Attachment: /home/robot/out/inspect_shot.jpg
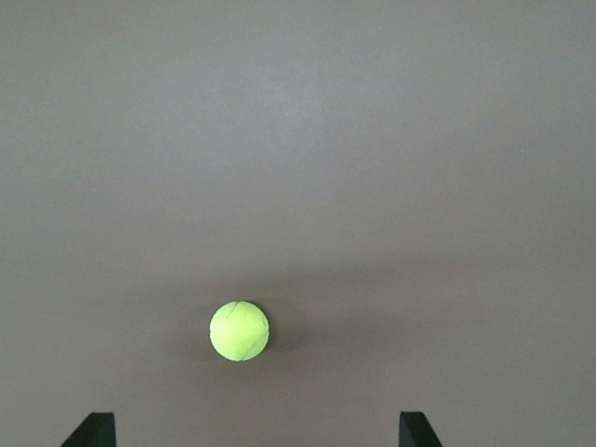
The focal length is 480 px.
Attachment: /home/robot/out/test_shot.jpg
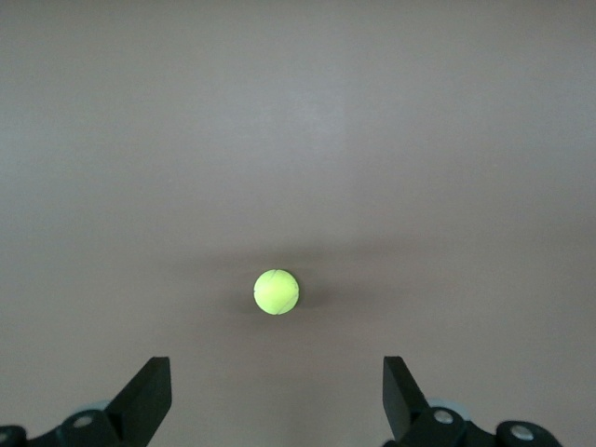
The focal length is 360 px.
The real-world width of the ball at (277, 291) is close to 6.7 cm.
